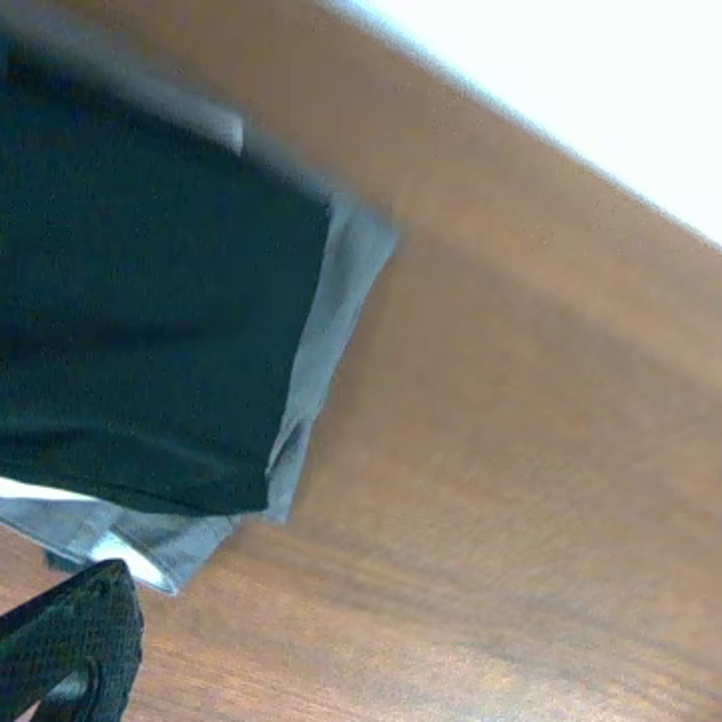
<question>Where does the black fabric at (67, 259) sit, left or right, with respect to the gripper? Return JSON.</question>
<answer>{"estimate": "left"}</answer>
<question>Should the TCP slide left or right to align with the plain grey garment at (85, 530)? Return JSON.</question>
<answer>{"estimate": "left"}</answer>
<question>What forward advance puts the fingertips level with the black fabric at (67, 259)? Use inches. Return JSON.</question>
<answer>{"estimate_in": 9.0}</answer>
